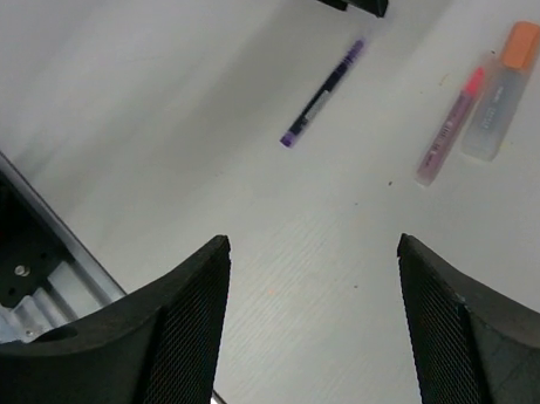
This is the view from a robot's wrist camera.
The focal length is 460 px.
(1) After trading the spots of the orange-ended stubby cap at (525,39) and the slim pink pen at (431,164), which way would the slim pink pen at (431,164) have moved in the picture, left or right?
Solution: right
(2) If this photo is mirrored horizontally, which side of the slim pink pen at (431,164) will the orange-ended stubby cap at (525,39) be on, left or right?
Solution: left
